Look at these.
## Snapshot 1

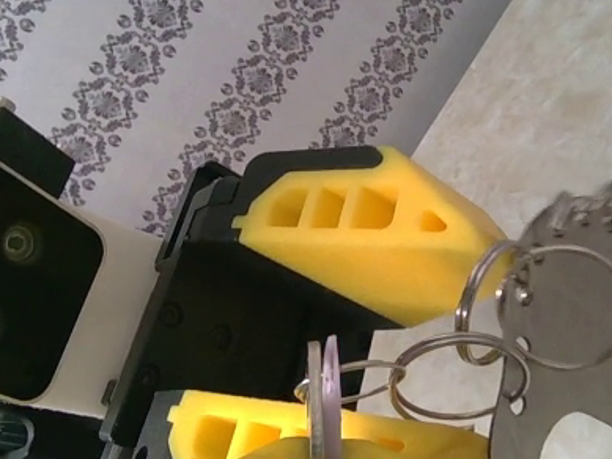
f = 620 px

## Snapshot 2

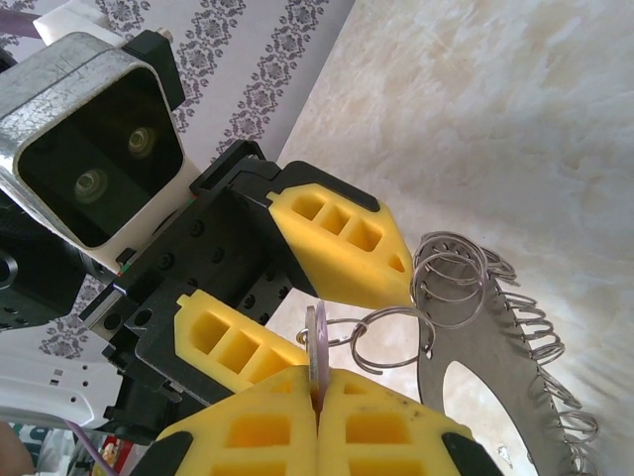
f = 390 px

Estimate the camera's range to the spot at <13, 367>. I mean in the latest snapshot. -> 39.0 centimetres.
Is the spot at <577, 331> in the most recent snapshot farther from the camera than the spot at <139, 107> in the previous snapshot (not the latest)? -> No.
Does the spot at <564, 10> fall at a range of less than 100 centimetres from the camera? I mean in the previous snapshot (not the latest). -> Yes.
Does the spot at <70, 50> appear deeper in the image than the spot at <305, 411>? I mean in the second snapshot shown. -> Yes.
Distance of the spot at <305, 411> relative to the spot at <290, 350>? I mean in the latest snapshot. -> 4.2 centimetres.
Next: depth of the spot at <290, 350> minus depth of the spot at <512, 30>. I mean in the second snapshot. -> -23.7 centimetres.
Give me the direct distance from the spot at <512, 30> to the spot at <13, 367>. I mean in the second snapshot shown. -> 58.1 centimetres.
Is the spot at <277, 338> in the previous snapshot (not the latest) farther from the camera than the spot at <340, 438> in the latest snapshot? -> Yes.
